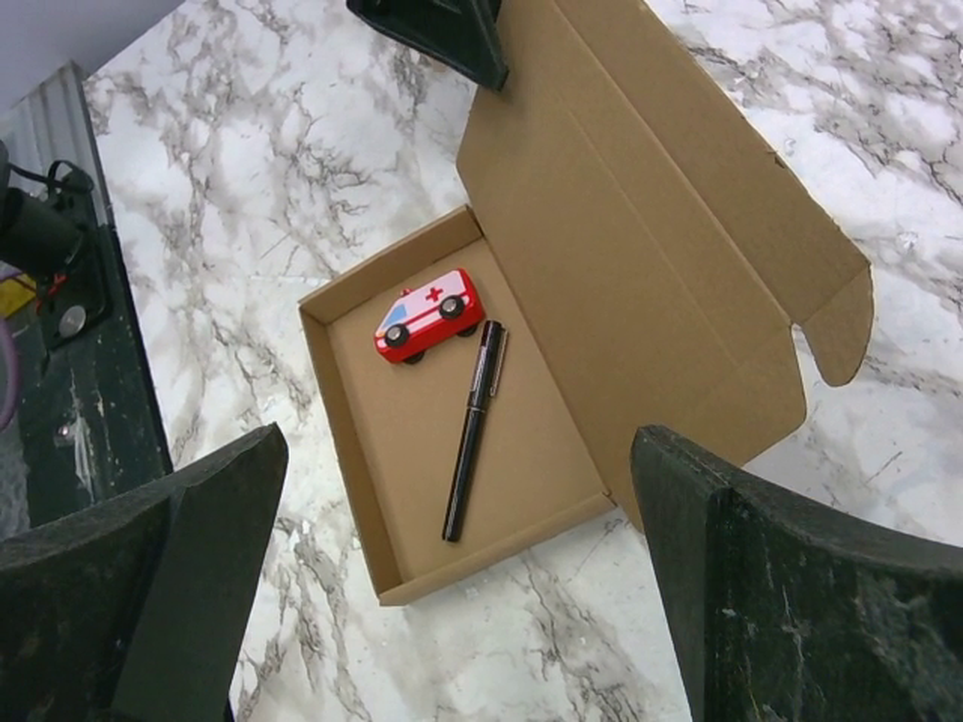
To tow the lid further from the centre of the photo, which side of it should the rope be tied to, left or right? right
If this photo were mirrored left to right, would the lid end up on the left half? yes
